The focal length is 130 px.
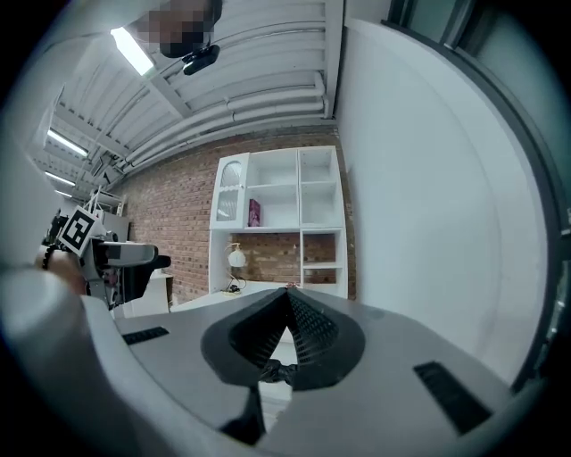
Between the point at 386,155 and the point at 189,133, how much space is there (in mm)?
2118

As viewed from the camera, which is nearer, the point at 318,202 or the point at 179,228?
the point at 318,202

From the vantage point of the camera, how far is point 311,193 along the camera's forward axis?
110.8 centimetres

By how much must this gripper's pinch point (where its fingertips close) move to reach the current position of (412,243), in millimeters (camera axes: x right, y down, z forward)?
(496, 22, 312)

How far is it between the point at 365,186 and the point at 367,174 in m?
0.092

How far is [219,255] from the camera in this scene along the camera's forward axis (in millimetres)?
1063

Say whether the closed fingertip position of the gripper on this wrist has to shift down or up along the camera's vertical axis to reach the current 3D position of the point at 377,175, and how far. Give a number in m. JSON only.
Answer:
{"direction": "up", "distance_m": 0.336}

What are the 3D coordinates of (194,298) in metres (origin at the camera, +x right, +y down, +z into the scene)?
(-1.063, 0.840, 1.223)

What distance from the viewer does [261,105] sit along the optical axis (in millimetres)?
1140

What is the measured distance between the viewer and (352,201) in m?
1.153

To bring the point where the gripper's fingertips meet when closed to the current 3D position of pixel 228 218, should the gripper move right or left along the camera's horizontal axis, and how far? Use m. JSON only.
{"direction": "left", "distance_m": 0.452}

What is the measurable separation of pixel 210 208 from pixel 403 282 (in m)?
1.713

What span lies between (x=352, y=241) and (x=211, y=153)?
6.538 ft

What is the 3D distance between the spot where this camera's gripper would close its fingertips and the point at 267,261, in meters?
1.148

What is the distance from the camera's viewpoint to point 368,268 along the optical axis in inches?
32.45

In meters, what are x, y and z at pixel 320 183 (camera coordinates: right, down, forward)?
(0.228, -0.294, 0.928)

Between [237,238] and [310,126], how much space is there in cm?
153.0

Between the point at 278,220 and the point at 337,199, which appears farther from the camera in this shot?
the point at 278,220

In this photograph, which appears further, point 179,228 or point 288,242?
point 179,228

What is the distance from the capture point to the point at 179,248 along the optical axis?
4.421ft

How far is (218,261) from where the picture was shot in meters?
1.031

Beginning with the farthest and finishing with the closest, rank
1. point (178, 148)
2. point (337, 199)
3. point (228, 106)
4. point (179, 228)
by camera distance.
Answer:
point (178, 148)
point (179, 228)
point (228, 106)
point (337, 199)

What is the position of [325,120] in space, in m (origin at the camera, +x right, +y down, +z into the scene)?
(0.444, -1.280, 1.378)

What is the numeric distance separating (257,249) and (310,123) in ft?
5.161

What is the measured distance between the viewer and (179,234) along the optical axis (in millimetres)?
1379

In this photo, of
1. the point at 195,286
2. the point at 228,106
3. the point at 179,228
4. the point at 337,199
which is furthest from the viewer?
the point at 179,228

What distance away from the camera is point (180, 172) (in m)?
1.550
